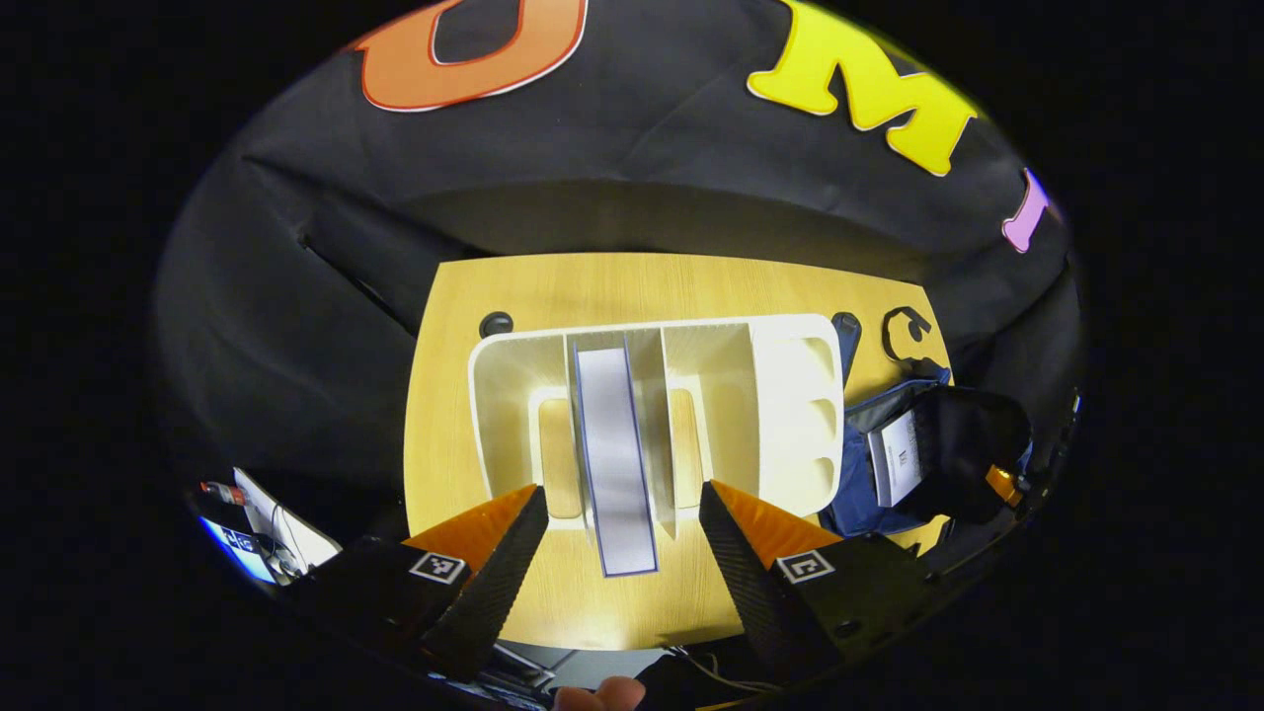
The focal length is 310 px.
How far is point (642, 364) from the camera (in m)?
0.303
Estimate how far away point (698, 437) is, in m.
0.385
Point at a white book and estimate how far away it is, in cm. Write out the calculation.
Position in the image: (603, 376)
Endpoints: (584, 466), (641, 457)
Span in the image = √((641 - 584)² + (466 - 457)²) = 58 px
True span ≈ 3.1 cm
Depth = focal length × true span / span in the image = 310 × 3.1 / 58 = 16.6 cm
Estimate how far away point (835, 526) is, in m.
0.333
